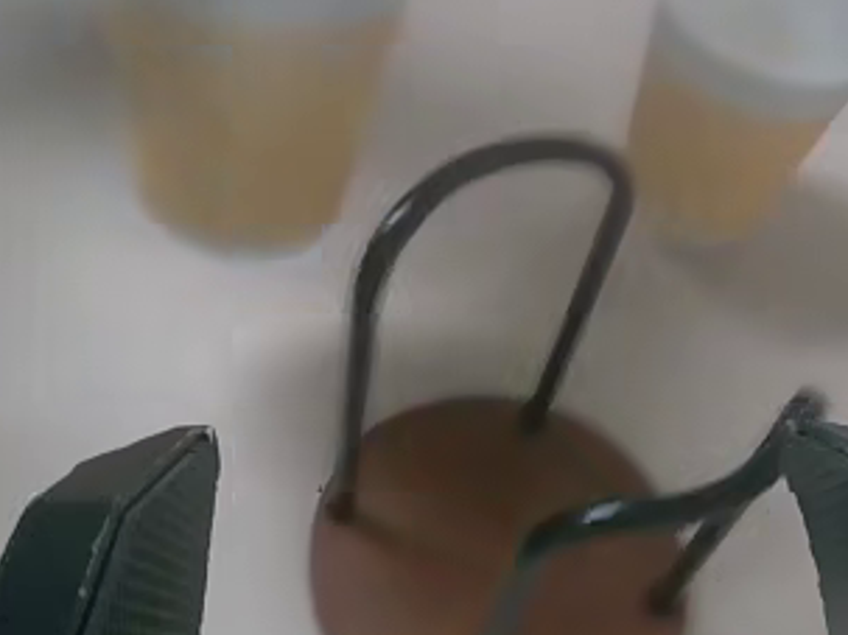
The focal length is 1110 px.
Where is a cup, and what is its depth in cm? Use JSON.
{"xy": [776, 29], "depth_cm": 33.3}
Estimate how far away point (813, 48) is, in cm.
32.6
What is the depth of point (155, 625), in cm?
8.2
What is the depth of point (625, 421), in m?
0.334
